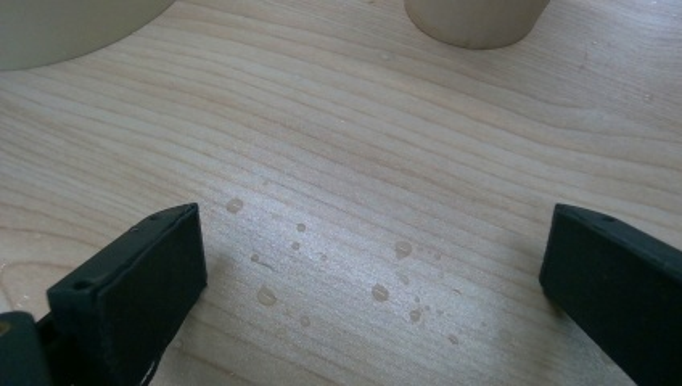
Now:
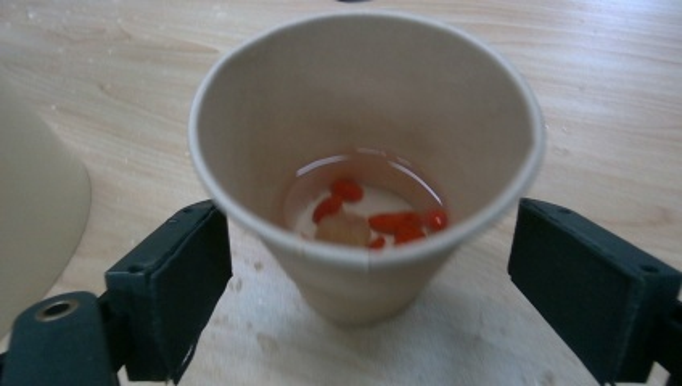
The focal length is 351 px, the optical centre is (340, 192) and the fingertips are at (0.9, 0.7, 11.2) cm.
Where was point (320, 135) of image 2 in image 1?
out of view
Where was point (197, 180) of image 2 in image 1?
out of view
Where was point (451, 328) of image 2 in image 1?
[557, 58]
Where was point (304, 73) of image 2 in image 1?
out of view
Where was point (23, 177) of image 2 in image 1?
out of view
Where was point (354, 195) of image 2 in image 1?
out of view
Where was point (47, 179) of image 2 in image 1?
out of view
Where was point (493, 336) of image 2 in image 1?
[597, 67]
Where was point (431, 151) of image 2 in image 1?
out of view
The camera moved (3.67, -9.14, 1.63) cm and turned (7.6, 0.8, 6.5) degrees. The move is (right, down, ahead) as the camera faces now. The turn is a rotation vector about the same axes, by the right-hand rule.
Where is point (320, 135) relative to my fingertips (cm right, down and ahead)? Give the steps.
Same point in image 1: out of view, so can't triangulate
Depth ≈ 14.3 cm
Right of the camera = (x - centre x) * depth / focal length = (320 - 340) * 14.3 / 351 = -0.8 cm
Down from the camera = (y - centre y) * depth / focal length = (135 - 192) * 14.3 / 351 = -2.3 cm
Offset = (right, down, depth) - fingertips = (-0.8, -2.3, 14.3) - (0.9, 0.7, 11.2) = (-1.7, -3.0, 3.1) cm
Between the fingers? no
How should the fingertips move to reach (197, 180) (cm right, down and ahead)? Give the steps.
Same point in image 1: out of view, so can't triangulate
Depth ≈ 16.9 cm
Right of the camera = (x - centre x) * depth / focal length = (197 - 340) * 16.9 / 351 = -6.9 cm
Down from the camera = (y - centre y) * depth / focal length = (180 - 192) * 16.9 / 351 = -0.6 cm
Offset = (right, down, depth) - fingertips = (-6.9, -0.6, 16.9) - (0.9, 0.7, 11.2) = (-7.8, -1.3, 5.7) cm
Between the fingers? no
